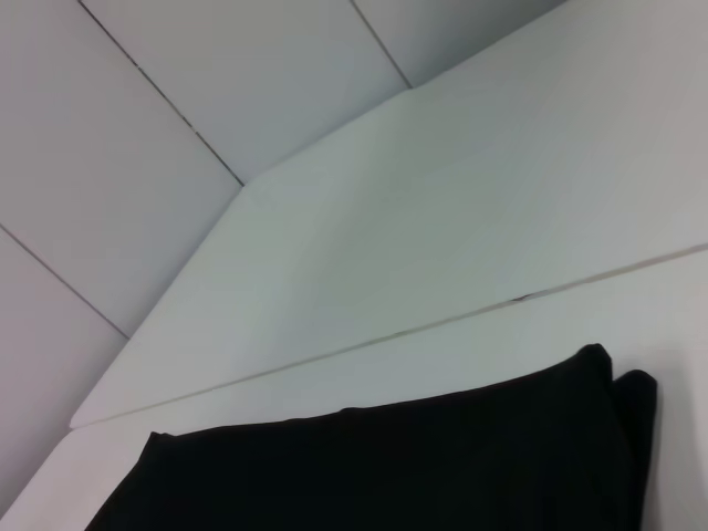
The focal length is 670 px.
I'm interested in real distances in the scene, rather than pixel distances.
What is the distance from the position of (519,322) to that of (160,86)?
3.083 feet

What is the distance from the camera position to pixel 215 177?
49.79 inches

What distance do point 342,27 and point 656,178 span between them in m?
0.668

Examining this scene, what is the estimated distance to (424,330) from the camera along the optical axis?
0.534m

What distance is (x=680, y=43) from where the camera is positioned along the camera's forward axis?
622mm

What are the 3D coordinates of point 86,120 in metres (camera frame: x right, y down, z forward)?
(-0.442, -0.240, 1.093)

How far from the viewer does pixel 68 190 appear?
1046mm

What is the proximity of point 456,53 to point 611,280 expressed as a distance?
0.669m

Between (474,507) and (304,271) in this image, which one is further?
(304,271)

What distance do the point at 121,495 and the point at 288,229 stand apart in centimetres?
43.3

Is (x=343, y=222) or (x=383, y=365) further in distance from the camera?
(x=343, y=222)

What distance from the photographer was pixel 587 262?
18.40 inches

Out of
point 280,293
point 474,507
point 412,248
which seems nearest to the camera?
point 474,507

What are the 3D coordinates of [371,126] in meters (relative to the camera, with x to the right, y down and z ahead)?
(0.017, -0.224, 1.057)

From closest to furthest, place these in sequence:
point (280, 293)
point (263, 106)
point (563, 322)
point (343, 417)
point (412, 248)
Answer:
point (563, 322) < point (343, 417) < point (412, 248) < point (280, 293) < point (263, 106)

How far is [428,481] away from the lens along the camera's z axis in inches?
15.96

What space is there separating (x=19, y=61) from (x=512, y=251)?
862 mm

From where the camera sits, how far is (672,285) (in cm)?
40.2

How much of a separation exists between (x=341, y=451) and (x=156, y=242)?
2.492ft

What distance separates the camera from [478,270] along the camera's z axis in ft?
1.802

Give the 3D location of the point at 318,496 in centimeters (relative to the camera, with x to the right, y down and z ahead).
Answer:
(-2.9, 15.7, 46.3)

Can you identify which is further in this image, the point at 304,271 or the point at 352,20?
the point at 352,20

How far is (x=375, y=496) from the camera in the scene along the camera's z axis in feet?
1.402
